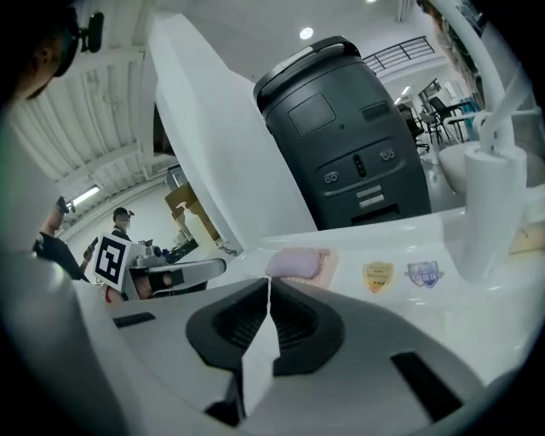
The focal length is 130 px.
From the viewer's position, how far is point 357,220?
0.489 meters

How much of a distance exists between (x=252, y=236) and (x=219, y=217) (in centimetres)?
87.2

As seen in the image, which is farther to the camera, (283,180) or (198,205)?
(198,205)

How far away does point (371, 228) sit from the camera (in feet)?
0.542

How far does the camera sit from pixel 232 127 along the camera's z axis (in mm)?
376

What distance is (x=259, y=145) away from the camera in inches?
17.02

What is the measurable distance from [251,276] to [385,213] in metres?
0.554

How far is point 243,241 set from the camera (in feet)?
1.585

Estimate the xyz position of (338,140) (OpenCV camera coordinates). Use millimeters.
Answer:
(242, -278, 404)

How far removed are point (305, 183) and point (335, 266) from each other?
0.426m

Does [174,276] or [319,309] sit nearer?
[319,309]

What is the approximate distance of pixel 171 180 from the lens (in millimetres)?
1783

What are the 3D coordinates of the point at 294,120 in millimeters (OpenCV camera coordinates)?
(85, -381, 438)

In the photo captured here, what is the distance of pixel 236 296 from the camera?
7.4 cm

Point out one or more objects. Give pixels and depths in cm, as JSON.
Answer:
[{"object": "soap dish", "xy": [327, 267], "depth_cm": 17.3}]

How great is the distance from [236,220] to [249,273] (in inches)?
9.04

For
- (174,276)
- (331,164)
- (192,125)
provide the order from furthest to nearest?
(331,164) → (192,125) → (174,276)

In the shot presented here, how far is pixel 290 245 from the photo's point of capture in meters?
0.275
